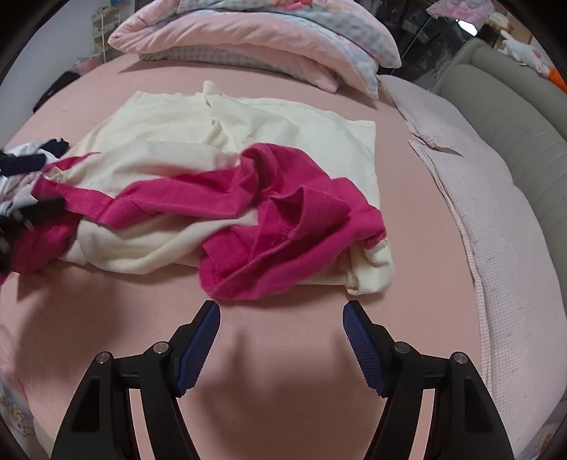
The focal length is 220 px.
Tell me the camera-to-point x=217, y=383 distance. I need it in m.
0.140 metres
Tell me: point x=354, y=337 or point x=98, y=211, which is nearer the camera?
Point x=354, y=337
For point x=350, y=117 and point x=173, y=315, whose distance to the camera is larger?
Point x=350, y=117
